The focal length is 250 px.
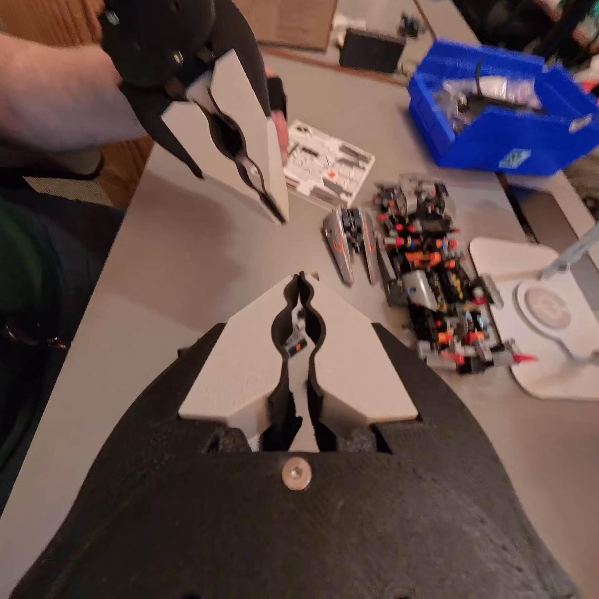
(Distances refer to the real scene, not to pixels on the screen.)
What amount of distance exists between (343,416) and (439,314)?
0.870 ft

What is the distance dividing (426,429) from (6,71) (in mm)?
445

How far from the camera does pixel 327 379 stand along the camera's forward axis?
73mm

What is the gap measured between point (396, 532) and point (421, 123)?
0.614 m

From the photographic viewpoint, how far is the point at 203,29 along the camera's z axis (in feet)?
0.482

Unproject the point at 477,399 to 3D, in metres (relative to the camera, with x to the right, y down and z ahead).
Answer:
(0.193, 0.108, 0.273)

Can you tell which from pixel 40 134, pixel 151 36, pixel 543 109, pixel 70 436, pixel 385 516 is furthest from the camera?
pixel 543 109

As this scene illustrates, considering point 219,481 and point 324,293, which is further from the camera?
point 324,293

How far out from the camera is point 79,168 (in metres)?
0.385

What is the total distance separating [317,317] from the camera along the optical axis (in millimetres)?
100

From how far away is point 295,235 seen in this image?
0.327 m

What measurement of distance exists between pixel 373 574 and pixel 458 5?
311.4 cm

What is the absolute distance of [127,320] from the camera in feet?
0.799

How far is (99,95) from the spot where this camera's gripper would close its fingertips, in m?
0.281

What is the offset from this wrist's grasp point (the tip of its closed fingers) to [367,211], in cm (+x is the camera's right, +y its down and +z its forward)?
(10.0, -11.6, 21.8)

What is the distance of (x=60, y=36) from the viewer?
0.425 metres

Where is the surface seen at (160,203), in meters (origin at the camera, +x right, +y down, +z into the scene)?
(-0.171, -0.118, 0.309)

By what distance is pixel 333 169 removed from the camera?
396 mm

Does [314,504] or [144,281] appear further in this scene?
[144,281]

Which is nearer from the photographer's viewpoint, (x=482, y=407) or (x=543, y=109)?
(x=482, y=407)

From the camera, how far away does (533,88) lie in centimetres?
52.7

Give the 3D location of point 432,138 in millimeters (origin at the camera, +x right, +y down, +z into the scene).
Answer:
(235, -285, 445)

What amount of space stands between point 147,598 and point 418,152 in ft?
1.899

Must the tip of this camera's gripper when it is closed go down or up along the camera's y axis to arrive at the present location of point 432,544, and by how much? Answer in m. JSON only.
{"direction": "down", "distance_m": 0.055}

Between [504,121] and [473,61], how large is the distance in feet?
0.694

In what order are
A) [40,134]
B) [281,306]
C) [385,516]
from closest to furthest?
[385,516] → [281,306] → [40,134]

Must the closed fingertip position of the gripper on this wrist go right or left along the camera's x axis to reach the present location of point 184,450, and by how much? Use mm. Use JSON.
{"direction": "left", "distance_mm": 26}
